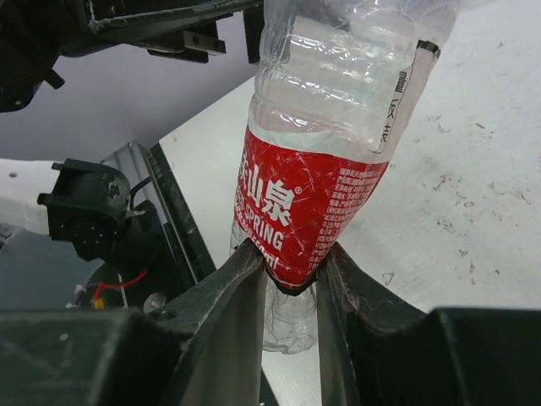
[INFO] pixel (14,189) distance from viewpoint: 14.6 in.
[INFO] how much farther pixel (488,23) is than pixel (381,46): 15.7 in.
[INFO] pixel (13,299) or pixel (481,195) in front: Pixel (481,195).
